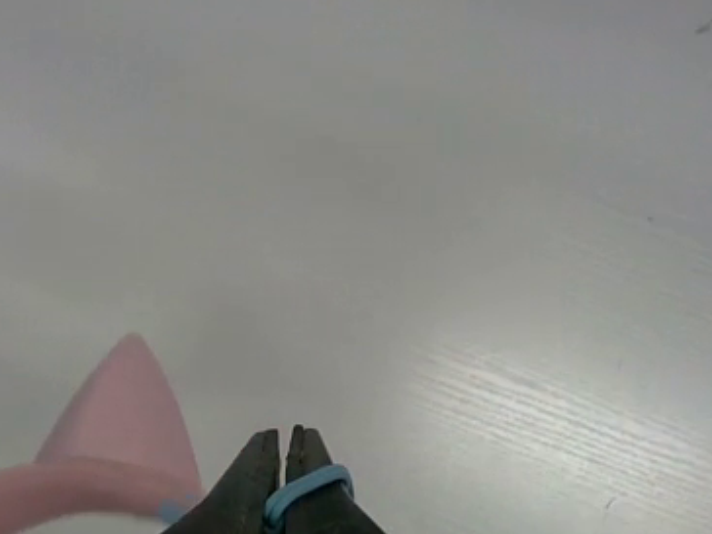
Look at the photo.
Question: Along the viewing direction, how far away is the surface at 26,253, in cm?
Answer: 38.2

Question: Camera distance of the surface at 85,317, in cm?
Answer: 37.0

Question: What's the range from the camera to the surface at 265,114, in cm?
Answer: 41.6

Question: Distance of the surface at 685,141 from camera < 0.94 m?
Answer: yes

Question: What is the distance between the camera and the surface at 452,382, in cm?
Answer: 36.1

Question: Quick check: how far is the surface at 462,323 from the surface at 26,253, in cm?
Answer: 21.9

